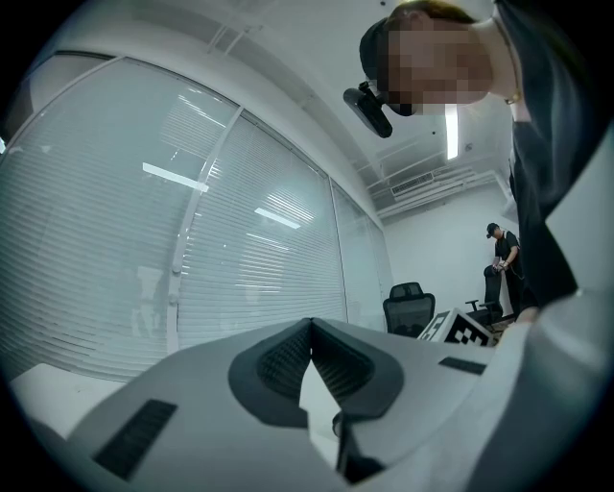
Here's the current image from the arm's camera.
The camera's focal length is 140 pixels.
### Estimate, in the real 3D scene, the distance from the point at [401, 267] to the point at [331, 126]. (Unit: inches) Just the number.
110

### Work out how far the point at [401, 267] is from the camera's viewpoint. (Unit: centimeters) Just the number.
254

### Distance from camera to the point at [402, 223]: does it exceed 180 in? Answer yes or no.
no

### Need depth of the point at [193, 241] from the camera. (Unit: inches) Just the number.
18

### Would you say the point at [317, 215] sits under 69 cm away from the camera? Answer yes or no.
no

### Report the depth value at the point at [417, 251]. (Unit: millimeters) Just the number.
2418

